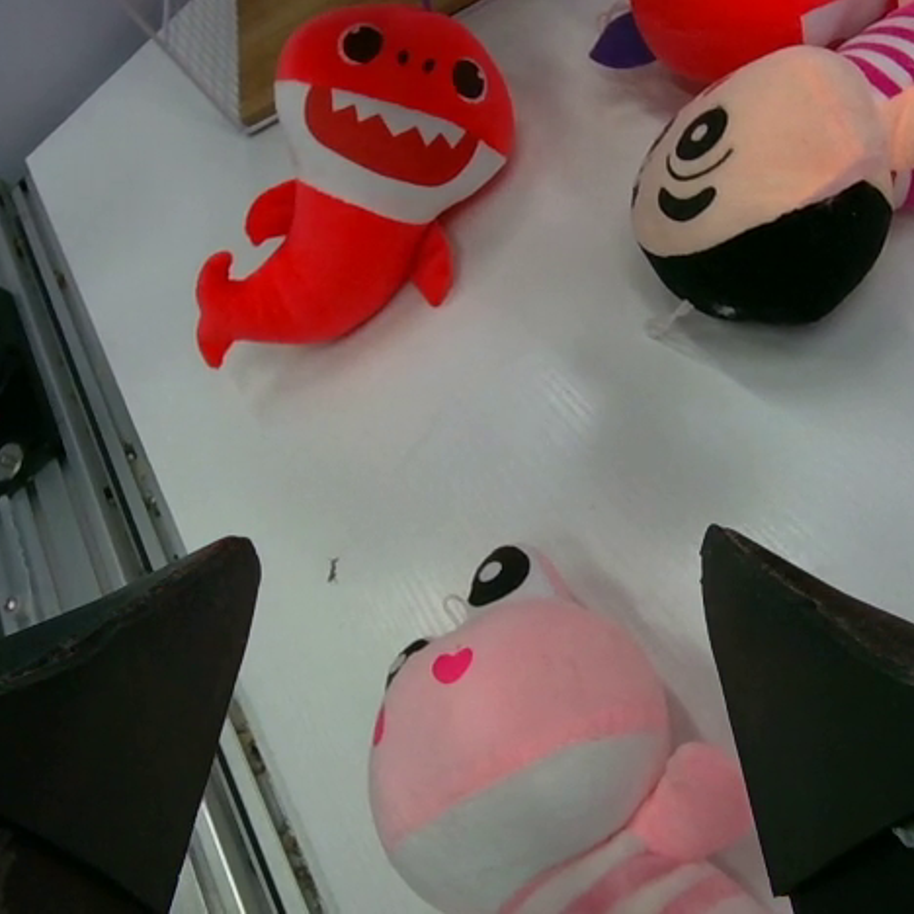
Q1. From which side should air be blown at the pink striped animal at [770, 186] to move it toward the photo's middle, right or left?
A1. Right.

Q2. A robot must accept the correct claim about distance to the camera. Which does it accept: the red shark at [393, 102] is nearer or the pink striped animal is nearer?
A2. The pink striped animal is nearer.

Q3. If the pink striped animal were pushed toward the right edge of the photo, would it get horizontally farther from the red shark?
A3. Yes.

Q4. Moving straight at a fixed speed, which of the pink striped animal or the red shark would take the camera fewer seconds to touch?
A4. The pink striped animal.

